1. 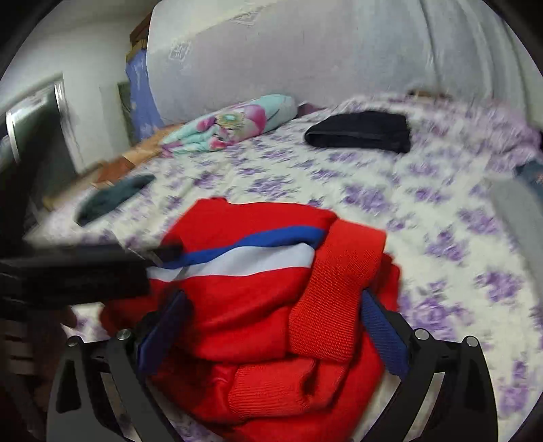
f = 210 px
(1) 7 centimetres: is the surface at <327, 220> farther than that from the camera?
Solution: yes
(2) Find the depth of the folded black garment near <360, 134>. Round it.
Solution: 40 centimetres
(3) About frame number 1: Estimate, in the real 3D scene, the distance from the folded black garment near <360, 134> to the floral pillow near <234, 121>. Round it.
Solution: 35 centimetres
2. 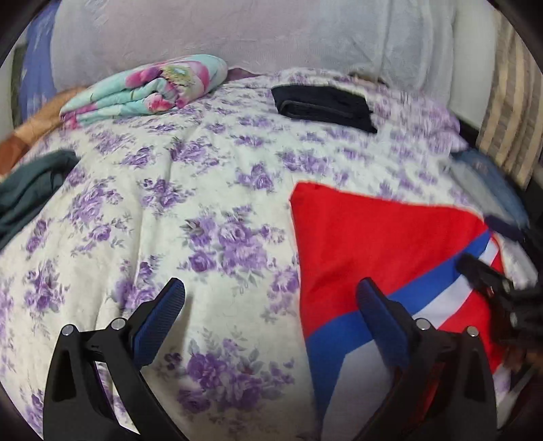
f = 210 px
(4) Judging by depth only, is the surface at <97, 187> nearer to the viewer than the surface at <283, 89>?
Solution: yes
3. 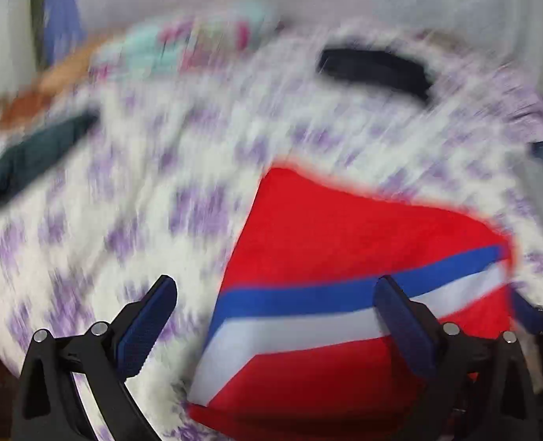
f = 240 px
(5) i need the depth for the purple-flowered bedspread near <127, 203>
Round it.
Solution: 20 centimetres
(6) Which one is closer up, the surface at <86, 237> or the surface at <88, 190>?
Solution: the surface at <86, 237>
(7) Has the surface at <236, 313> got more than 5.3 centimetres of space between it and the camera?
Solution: yes
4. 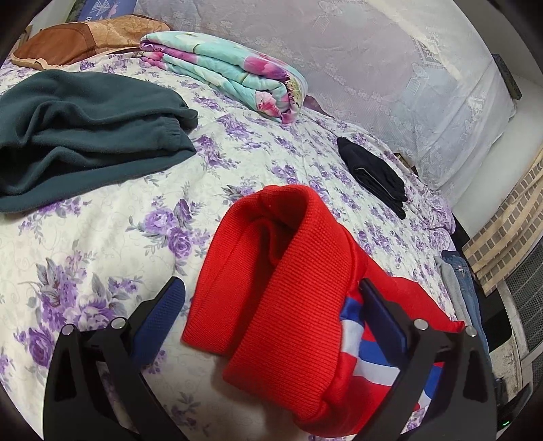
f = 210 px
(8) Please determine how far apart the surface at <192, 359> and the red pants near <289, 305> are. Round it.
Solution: 5 centimetres
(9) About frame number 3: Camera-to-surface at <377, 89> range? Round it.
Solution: 38 centimetres
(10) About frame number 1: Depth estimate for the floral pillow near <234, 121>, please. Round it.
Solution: 54 centimetres
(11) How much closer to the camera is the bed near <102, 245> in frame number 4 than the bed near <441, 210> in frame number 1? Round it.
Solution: 11 centimetres
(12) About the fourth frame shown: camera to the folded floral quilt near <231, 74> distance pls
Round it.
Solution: 36 centimetres
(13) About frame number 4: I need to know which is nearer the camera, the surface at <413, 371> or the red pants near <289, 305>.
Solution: the surface at <413, 371>
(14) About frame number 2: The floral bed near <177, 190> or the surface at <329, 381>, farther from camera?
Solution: the floral bed near <177, 190>
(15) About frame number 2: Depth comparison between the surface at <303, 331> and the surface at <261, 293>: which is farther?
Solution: the surface at <261, 293>
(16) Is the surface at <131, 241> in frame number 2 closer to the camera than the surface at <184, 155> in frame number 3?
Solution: yes
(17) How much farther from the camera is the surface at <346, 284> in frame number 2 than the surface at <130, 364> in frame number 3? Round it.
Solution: 4 centimetres
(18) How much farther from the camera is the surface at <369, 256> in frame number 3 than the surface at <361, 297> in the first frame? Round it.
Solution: 3 centimetres
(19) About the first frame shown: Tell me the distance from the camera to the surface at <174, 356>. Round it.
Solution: 9 centimetres
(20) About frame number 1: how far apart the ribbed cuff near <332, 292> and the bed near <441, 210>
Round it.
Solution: 21 centimetres
